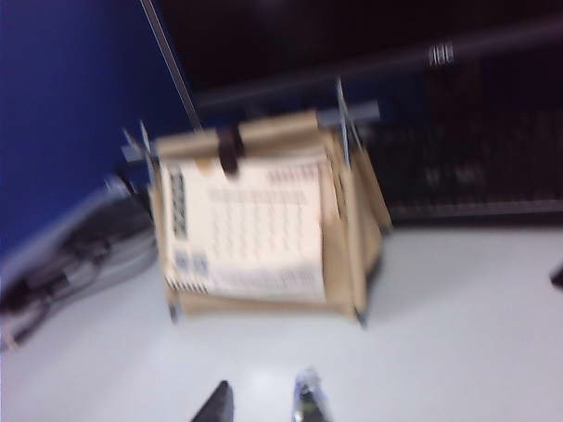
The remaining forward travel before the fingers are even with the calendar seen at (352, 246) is 19.9 cm.
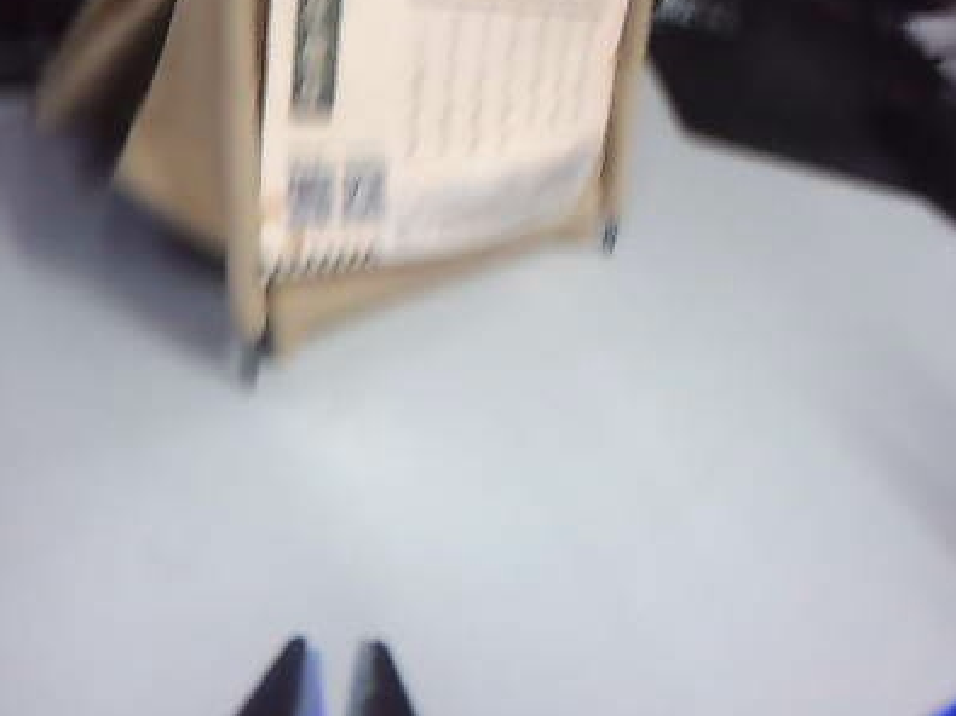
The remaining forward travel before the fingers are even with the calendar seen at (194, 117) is 22.2 cm.
